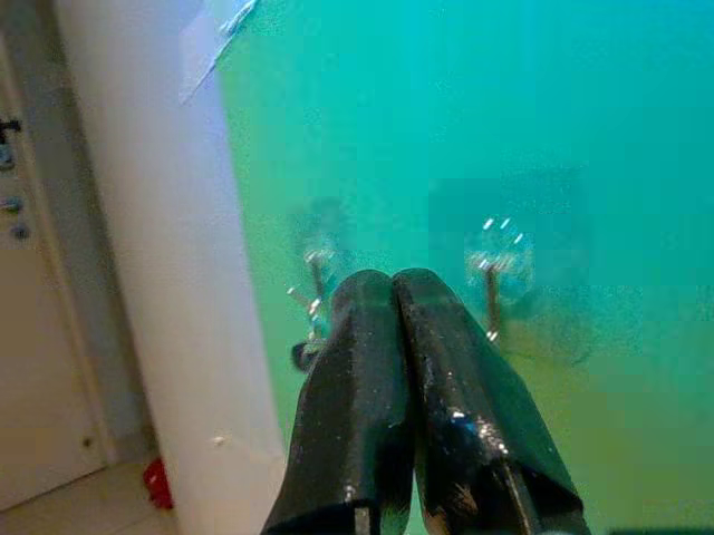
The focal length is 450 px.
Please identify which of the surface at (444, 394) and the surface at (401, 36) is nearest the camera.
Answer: The surface at (444, 394).
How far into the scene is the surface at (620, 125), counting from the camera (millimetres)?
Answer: Approx. 100 millimeters.
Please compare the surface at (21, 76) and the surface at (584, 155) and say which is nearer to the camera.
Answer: The surface at (584, 155).
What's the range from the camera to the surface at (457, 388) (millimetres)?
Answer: Approx. 61 millimeters.
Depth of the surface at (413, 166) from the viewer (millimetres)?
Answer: Approx. 152 millimeters.
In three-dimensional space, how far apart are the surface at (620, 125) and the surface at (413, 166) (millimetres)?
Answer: Approx. 66 millimeters.
